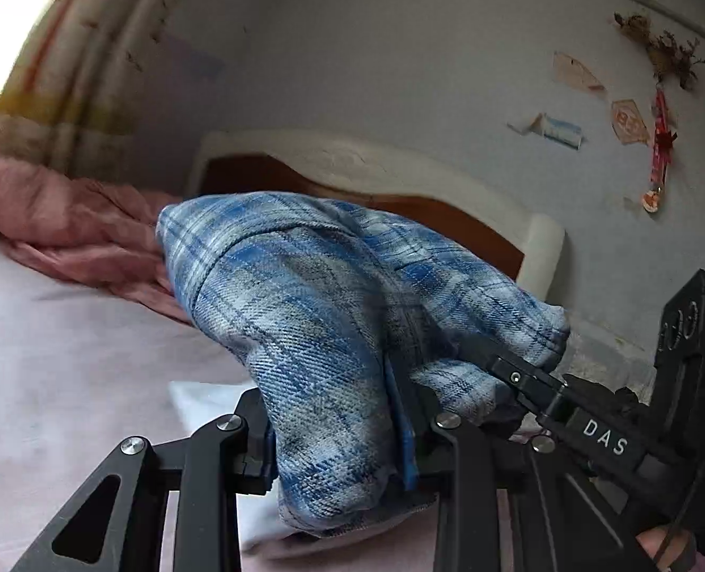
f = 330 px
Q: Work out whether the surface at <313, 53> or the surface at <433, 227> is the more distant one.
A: The surface at <313, 53>
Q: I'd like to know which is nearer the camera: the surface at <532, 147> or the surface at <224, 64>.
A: The surface at <532, 147>
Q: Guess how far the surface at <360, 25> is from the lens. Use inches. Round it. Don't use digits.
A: Thirty-nine inches
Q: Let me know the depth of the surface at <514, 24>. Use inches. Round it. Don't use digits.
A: Thirty-one inches
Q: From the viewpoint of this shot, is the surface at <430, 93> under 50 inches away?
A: Yes
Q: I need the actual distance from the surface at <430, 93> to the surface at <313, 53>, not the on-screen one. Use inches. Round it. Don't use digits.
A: Twenty-one inches
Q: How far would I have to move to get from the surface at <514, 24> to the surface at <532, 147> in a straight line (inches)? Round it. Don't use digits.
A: Twenty inches
